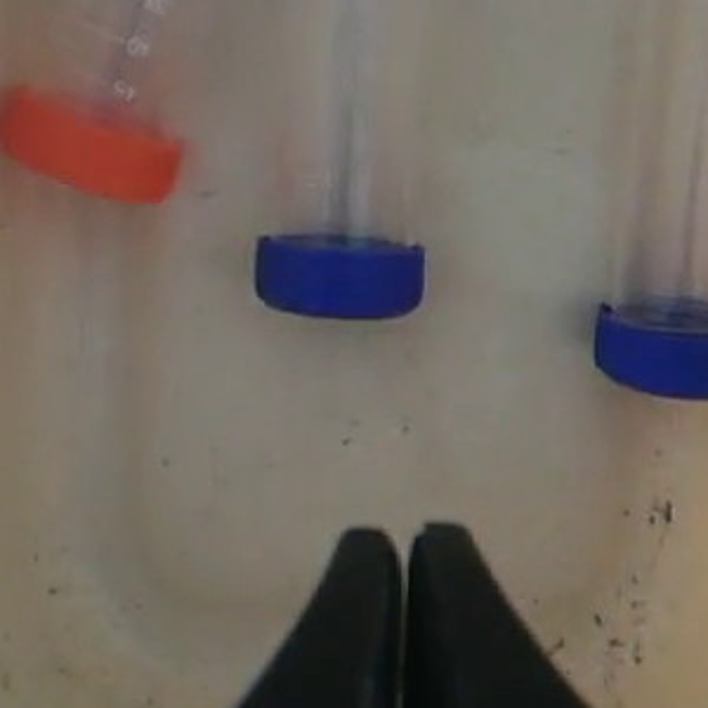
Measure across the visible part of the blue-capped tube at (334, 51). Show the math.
Actual size ≈ 2.9 cm
Edge pixels: (285, 50), (422, 53)
Size in the image = √((422 − 285)² + (53 − 50)²) = 137 px
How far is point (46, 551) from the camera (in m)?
0.26
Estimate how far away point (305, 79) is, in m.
0.25
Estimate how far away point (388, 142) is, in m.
0.25
